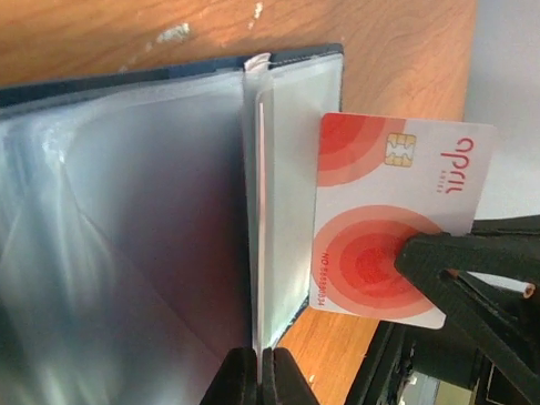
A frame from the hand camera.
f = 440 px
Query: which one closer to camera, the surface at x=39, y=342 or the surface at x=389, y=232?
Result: The surface at x=39, y=342.
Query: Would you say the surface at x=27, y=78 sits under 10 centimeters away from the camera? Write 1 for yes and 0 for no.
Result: 1
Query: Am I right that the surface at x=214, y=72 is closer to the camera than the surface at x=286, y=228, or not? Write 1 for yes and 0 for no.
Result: 1
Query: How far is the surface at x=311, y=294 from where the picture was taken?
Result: 17.7 centimeters.
